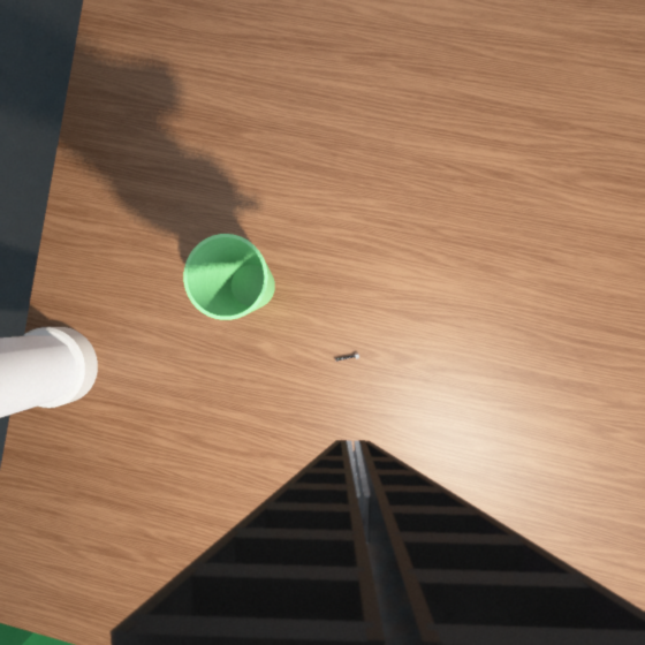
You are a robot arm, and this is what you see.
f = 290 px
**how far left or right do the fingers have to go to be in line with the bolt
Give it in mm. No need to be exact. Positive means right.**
21

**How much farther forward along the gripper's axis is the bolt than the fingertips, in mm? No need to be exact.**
208

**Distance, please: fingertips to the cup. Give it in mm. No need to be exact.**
255

